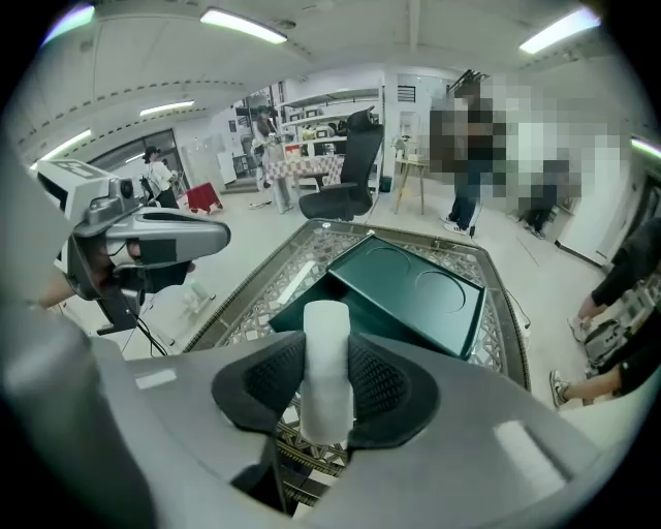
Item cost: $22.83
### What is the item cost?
$22.83

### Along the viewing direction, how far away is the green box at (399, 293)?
Around 21.9 cm.

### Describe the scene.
A gripper holds a white object in front of a table with a dark green box on it. Behind the table are a black office chair, shelves and several people in a bright room. Another robotic-looking device is on the left.

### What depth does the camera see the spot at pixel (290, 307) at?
Around 23.1 cm.

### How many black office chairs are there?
There is one black office chair.

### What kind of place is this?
It is an indoor room that looks like a lab or workshop, with white walls and ceiling lights.

